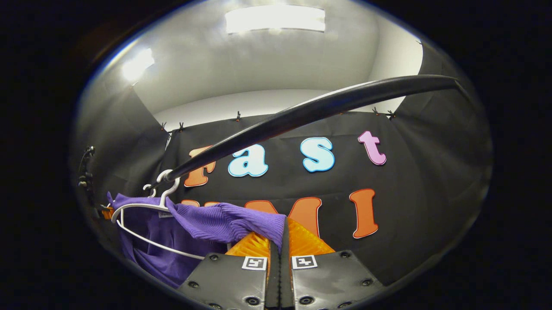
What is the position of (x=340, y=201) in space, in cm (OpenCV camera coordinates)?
(32.1, 25.1, 61.8)

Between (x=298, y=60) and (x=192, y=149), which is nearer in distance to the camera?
(x=192, y=149)

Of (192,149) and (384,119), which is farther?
(384,119)

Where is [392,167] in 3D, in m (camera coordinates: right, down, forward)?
(0.788, 0.070, 0.703)

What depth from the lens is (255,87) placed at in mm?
2016

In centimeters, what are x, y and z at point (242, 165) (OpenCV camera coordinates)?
(-19.8, 5.0, 76.5)

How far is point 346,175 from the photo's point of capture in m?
0.699

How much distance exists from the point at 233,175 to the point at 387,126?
4.361 ft

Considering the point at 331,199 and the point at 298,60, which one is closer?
the point at 331,199

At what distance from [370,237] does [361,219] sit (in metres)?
0.147

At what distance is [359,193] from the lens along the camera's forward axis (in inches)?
24.88

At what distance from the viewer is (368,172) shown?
27.50 inches

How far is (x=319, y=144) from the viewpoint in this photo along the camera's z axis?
0.828 metres

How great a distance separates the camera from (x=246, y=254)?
7.0cm

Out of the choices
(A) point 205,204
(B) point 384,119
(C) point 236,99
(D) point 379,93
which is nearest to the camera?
(D) point 379,93

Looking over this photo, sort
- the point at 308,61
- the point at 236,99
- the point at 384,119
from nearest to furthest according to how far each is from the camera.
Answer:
the point at 384,119 → the point at 308,61 → the point at 236,99

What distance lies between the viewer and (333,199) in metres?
0.629

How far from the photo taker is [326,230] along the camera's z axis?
1.783 ft

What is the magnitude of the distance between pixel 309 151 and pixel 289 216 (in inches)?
17.16

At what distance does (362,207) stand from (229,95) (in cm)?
240.4

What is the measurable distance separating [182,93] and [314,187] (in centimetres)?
280.3

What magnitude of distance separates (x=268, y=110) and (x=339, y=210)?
5.279ft

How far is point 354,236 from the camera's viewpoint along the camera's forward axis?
0.504 meters
